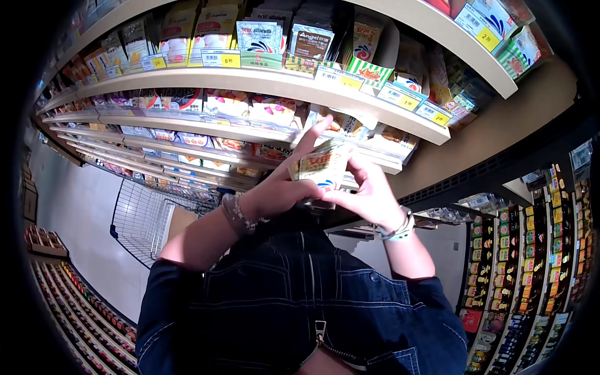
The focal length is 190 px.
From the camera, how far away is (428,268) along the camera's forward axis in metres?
0.287

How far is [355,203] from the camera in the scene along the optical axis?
23.6cm

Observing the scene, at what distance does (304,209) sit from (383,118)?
51.0 centimetres

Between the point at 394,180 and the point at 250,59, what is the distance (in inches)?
19.63

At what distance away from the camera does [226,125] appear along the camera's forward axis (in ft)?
1.481

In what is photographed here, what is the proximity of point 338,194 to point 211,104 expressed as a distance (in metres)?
0.373

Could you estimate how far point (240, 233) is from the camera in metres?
0.239

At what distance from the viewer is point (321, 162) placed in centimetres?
20.7

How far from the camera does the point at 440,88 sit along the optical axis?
0.897 ft

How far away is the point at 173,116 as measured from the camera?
42.5cm

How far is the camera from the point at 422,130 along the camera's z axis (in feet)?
1.071

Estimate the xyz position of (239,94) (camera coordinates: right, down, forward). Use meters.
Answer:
(-0.170, -0.213, 0.391)

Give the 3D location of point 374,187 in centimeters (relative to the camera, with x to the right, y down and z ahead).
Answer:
(7.6, 0.2, 23.0)

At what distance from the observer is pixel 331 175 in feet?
0.745

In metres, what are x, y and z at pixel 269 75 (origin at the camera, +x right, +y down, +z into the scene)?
(-0.073, -0.186, 0.281)
